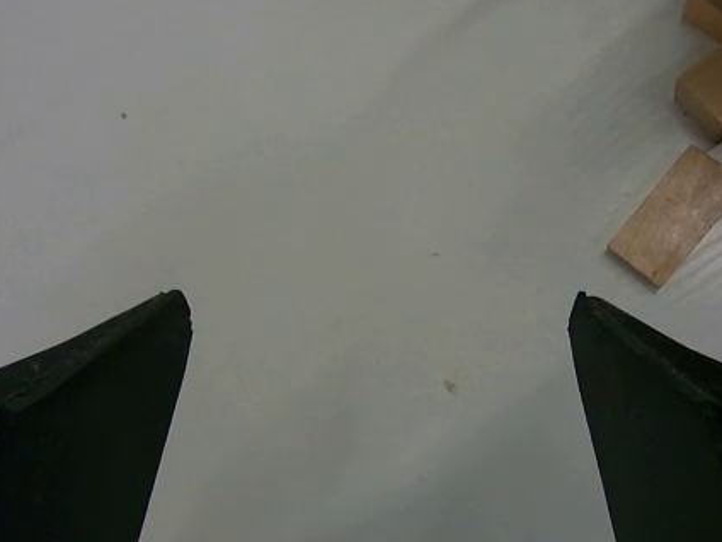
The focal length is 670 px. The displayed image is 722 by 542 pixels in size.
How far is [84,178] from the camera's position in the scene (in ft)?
1.178

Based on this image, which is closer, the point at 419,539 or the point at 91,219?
the point at 419,539

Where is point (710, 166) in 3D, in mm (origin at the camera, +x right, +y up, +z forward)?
(129, 38, 234)

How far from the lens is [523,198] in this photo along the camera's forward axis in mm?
271

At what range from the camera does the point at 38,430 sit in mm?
94

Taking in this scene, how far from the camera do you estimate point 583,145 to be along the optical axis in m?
0.264

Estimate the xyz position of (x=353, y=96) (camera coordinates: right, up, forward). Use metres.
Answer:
(-0.003, 0.081, 0.304)

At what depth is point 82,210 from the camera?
357 mm

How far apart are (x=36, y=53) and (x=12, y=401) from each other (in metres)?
0.351

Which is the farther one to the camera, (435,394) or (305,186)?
(305,186)

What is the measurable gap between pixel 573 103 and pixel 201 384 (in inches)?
8.23

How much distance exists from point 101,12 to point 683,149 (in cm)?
30.8

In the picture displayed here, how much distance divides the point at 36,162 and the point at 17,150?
17 mm

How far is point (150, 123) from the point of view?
346mm

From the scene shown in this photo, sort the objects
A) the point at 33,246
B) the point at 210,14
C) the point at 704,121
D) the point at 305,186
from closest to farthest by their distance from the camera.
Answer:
the point at 704,121 < the point at 305,186 < the point at 210,14 < the point at 33,246

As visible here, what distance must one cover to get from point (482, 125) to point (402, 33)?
5.9 cm

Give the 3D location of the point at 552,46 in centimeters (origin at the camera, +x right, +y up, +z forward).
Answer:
(8.1, 9.5, 27.2)

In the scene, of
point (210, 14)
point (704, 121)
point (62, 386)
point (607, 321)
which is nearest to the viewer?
point (62, 386)

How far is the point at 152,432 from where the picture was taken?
135mm

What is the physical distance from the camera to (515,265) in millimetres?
270

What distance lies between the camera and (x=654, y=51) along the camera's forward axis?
0.841 feet

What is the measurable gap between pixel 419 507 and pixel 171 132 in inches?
8.46
